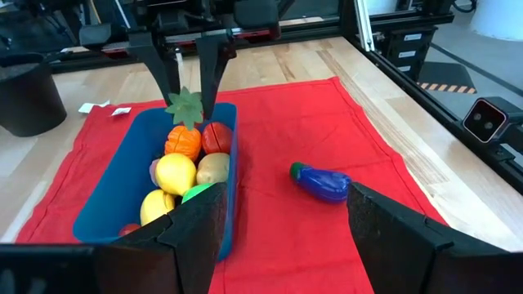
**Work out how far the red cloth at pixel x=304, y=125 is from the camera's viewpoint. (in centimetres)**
~39.4 centimetres

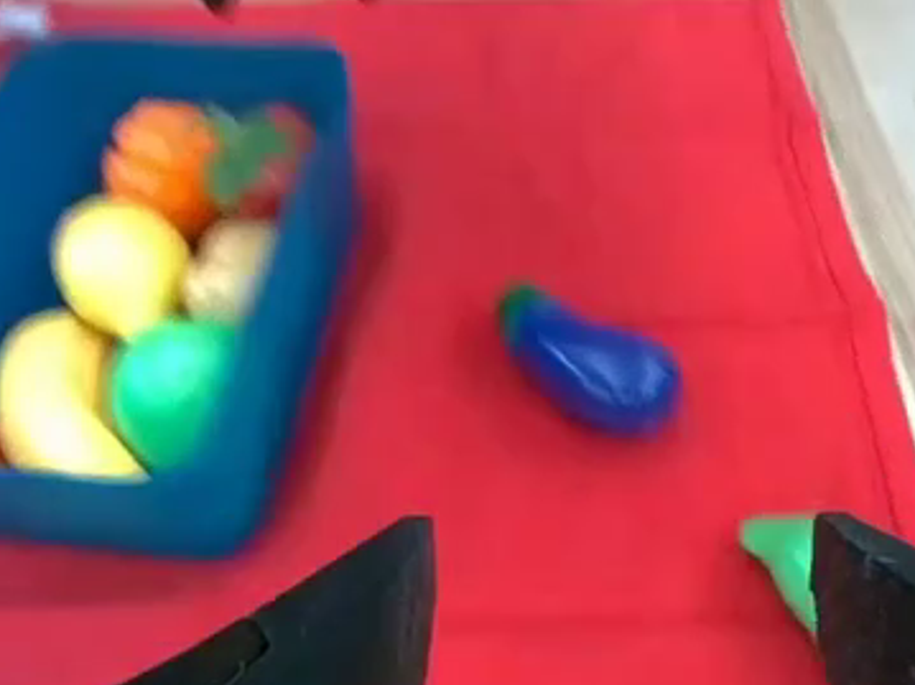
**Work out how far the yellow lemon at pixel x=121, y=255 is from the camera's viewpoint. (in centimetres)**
~26.8 centimetres

